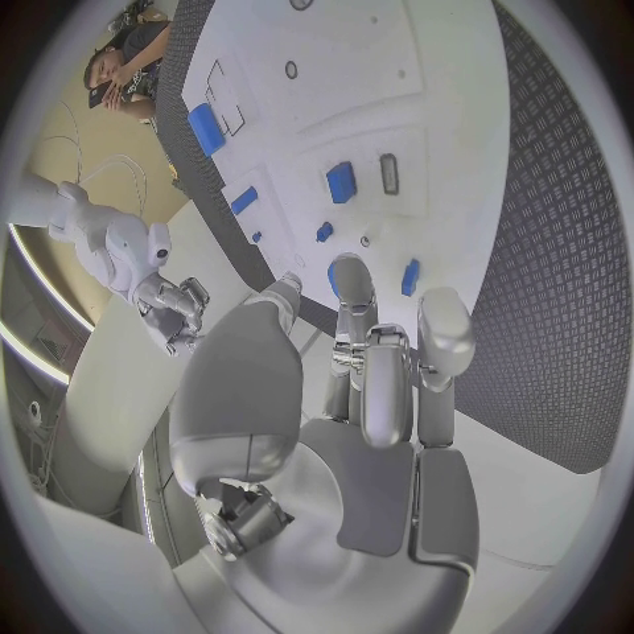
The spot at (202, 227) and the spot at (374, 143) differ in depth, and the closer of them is the spot at (374, 143).
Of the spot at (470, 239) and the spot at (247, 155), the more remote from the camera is the spot at (247, 155).
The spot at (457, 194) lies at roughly 9 cm from the camera.
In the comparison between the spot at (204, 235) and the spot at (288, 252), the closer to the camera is the spot at (288, 252).
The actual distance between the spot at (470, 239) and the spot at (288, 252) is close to 26 cm.
